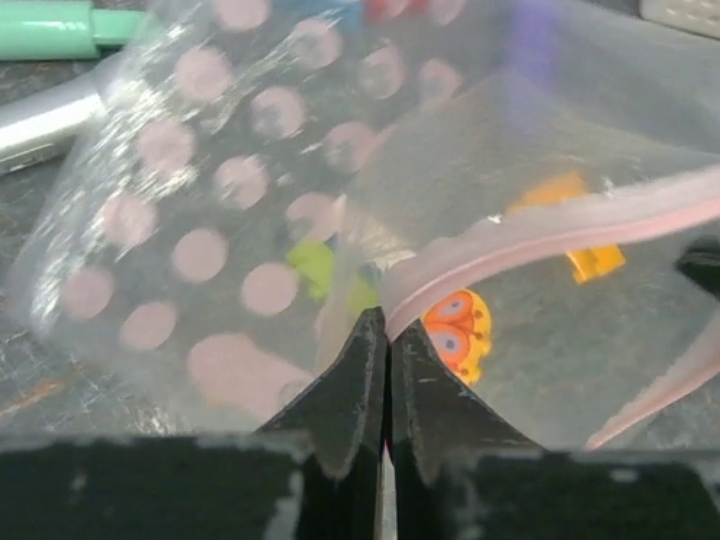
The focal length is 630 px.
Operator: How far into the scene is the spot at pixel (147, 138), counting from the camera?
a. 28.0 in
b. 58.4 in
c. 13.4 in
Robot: c. 13.4 in
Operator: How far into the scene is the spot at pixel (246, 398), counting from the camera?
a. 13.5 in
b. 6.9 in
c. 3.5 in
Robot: a. 13.5 in
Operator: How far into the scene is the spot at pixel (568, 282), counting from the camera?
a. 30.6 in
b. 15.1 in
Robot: b. 15.1 in
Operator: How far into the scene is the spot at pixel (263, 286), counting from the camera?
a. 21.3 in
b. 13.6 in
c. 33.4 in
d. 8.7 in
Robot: b. 13.6 in
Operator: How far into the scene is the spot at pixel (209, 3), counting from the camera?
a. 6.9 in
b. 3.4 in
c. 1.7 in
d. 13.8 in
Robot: d. 13.8 in
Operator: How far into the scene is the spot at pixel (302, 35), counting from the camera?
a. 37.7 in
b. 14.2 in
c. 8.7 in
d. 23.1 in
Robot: b. 14.2 in
